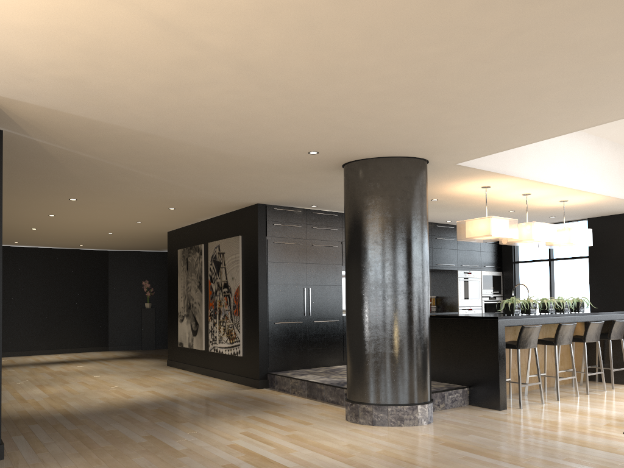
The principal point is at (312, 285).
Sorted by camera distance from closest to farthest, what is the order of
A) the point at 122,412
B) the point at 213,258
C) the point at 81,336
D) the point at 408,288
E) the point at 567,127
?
1. the point at 567,127
2. the point at 408,288
3. the point at 122,412
4. the point at 213,258
5. the point at 81,336

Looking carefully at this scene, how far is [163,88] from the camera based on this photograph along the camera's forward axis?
367 centimetres

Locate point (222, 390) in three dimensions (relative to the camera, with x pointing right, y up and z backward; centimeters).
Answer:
(-129, -152, -774)

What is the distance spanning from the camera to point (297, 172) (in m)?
6.09

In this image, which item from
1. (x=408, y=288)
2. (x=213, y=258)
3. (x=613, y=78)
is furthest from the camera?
(x=213, y=258)

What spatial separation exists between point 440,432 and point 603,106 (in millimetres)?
3130

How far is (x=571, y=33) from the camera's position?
2983 millimetres

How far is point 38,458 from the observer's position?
4.44 metres

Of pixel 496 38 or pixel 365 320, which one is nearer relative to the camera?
pixel 496 38

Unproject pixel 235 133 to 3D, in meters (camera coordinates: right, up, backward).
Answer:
(-0.66, 1.32, -4.67)

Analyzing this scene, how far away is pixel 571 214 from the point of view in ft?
30.9

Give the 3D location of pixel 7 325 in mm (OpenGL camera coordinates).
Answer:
(-7494, -987, -13218)

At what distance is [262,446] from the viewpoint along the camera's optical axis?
471 centimetres

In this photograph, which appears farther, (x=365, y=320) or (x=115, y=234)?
(x=115, y=234)

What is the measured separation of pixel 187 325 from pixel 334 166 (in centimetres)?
530

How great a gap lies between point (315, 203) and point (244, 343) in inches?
94.7

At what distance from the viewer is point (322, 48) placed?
123 inches

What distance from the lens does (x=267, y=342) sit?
798 cm

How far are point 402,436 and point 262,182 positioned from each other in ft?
11.3

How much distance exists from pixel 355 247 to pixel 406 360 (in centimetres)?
127

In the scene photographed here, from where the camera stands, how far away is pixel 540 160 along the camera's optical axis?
22.2ft

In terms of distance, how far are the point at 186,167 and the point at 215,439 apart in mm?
2877

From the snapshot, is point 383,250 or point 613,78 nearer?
point 613,78
